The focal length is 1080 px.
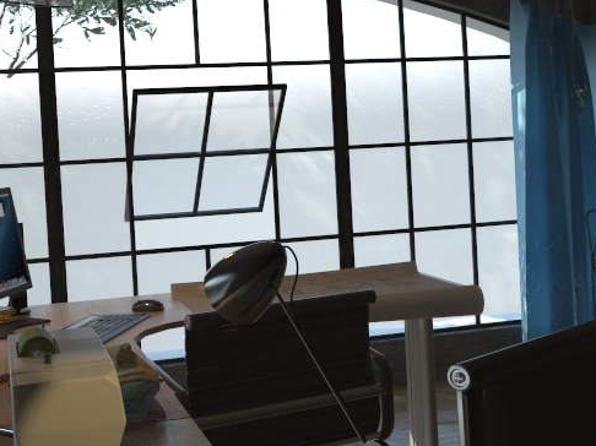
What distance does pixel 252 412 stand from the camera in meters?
2.49

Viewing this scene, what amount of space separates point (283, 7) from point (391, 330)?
590 cm

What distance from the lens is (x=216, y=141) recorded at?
58.3ft

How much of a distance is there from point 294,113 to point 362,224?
8.38 ft

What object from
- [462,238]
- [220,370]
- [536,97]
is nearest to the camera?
[220,370]

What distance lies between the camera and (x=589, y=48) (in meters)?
5.30

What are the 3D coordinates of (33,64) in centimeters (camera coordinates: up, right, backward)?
(283, -469, -1933)

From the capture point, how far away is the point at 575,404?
1206mm

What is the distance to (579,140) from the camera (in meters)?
5.23

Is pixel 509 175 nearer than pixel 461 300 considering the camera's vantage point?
No

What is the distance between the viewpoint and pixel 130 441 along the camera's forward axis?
1876 millimetres

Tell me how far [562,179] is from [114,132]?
14.5m

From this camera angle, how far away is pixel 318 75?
707 inches

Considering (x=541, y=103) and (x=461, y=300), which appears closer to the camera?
(x=461, y=300)

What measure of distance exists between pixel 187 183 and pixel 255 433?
1566 cm

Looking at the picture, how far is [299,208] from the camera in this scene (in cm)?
1698

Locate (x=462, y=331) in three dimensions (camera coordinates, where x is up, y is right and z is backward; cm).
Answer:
(-54, 82, -541)

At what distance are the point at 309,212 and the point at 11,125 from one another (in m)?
6.09

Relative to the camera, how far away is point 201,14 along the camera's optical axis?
18931mm

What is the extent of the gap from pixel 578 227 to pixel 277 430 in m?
3.09

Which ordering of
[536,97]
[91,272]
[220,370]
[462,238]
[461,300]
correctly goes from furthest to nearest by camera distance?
[91,272] → [462,238] → [536,97] → [461,300] → [220,370]

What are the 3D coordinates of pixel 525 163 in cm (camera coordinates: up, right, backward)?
(29, 112, -526)

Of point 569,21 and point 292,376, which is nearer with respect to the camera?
point 292,376
